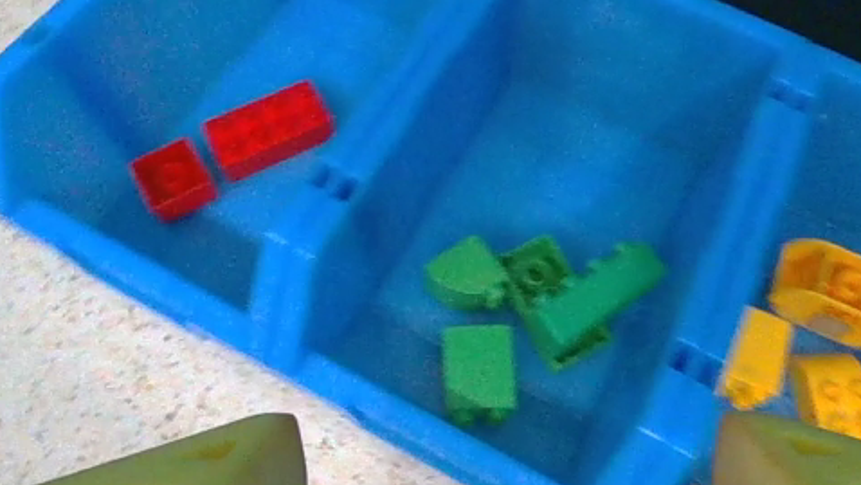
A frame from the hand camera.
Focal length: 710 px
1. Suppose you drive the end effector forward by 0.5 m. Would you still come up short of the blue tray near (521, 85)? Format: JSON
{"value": false}
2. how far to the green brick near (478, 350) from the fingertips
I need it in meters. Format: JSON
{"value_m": 0.239}
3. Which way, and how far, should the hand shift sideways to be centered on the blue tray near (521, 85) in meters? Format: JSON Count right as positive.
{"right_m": 0.011}
